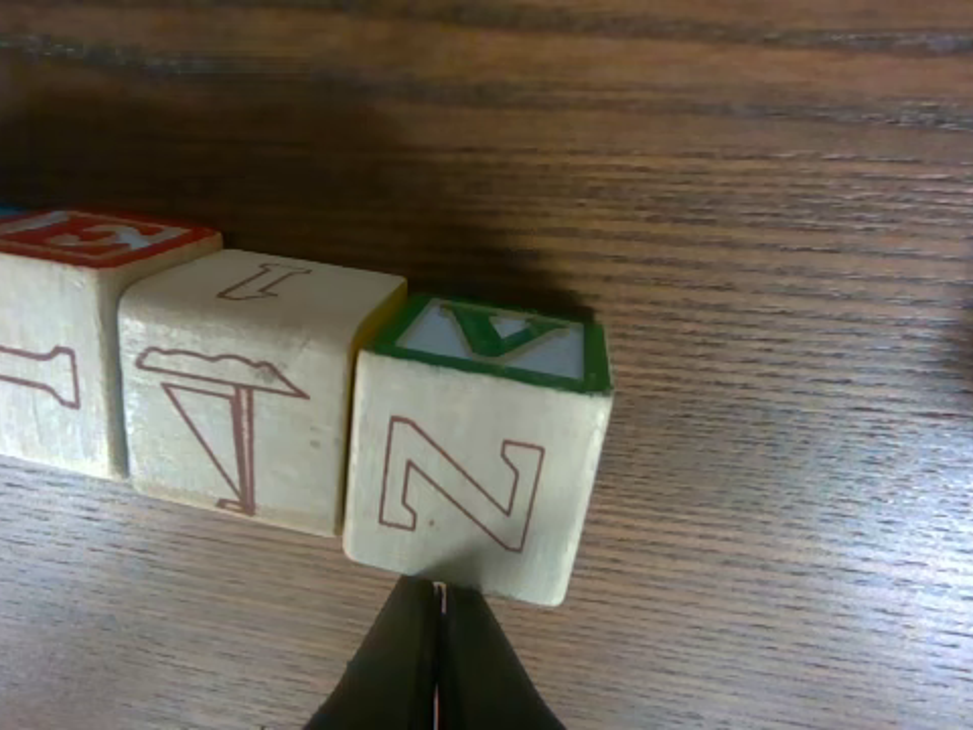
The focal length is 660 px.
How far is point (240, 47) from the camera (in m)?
0.097
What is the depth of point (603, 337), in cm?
9.3
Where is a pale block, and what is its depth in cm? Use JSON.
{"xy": [27, 274], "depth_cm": 8.1}
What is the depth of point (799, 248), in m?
0.092
